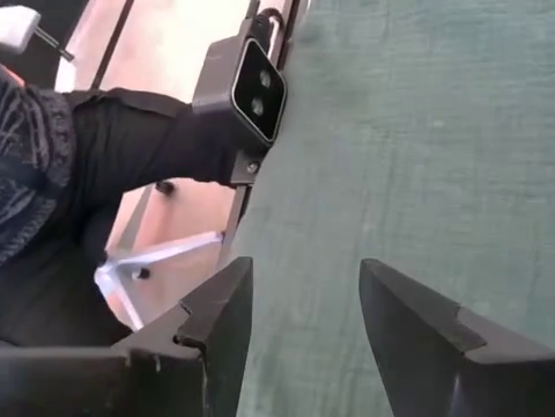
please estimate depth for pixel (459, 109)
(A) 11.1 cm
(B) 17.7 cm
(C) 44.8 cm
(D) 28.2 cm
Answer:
B
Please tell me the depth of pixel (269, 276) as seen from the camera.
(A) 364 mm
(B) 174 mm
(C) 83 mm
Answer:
B
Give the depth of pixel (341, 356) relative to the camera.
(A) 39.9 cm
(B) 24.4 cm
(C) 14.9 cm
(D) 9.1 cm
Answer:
C
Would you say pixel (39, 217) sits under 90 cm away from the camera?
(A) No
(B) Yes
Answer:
B
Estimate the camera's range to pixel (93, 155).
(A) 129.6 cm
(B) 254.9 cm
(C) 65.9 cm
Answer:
C
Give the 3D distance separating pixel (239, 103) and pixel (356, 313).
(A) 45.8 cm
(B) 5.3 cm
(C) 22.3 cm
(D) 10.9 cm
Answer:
D
